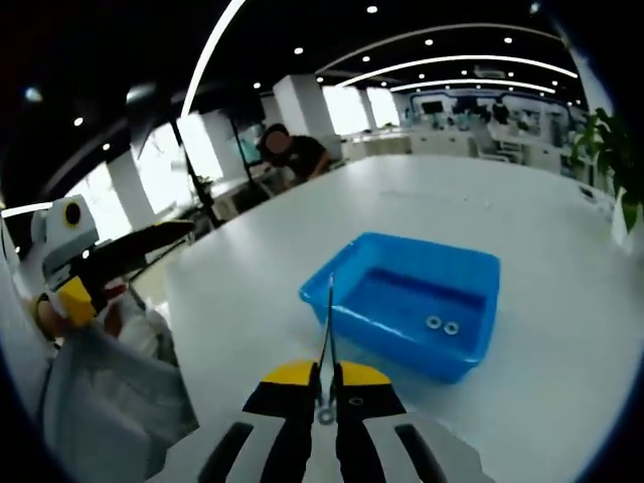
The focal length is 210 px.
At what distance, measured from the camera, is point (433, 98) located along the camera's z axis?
384.3cm

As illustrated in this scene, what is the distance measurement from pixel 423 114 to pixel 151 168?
5.848 metres

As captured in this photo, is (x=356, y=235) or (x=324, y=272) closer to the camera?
(x=324, y=272)

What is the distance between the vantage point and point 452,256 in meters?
0.192

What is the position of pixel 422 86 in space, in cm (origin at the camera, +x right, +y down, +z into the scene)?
(268.1, -471.5, 395.8)

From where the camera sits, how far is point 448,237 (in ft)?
0.980

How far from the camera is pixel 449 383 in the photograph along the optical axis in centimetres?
13.1

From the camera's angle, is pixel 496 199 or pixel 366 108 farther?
pixel 366 108

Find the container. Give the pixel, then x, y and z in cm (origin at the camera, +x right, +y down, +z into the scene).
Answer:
[403,296], at (8.9, 4.5, 22.9)

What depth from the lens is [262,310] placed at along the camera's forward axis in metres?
0.276

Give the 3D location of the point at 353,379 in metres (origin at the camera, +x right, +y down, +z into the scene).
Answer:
(0.013, 0.054, 0.082)

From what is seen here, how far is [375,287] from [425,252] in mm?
74

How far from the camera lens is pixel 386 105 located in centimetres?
468.9

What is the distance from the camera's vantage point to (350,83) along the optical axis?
154.98 inches

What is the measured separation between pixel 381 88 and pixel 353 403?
673.1 centimetres

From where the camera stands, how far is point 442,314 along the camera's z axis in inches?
7.50

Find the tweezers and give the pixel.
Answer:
[329,322]

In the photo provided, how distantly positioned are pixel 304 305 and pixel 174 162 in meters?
0.905

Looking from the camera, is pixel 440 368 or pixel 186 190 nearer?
pixel 440 368
